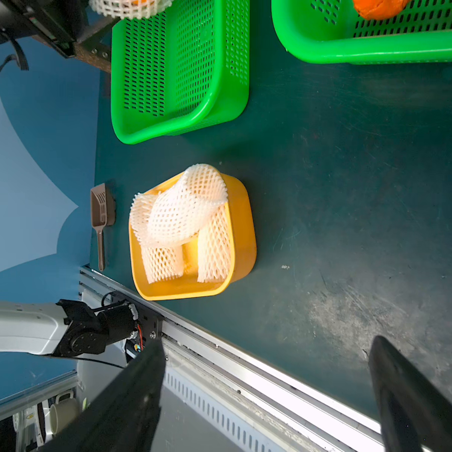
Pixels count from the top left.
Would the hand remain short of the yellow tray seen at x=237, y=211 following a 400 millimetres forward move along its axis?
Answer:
No
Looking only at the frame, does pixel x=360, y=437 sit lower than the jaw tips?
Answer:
Yes
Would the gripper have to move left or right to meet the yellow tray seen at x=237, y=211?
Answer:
Left
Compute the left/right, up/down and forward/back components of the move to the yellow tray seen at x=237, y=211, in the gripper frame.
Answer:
Left 35 millimetres, down 62 millimetres, forward 241 millimetres
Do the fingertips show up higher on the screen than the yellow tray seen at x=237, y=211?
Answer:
No
